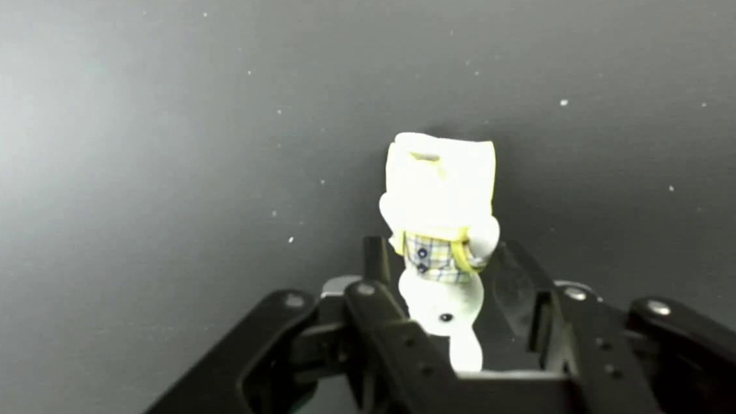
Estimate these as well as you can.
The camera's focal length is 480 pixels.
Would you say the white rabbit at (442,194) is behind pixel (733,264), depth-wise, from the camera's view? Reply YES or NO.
NO
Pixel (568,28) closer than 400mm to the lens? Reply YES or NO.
YES
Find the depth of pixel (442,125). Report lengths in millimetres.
187mm
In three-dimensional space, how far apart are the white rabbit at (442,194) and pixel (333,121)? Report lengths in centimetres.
5.2cm
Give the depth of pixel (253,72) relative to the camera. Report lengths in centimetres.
17.8cm
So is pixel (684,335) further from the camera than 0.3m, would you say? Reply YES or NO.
NO
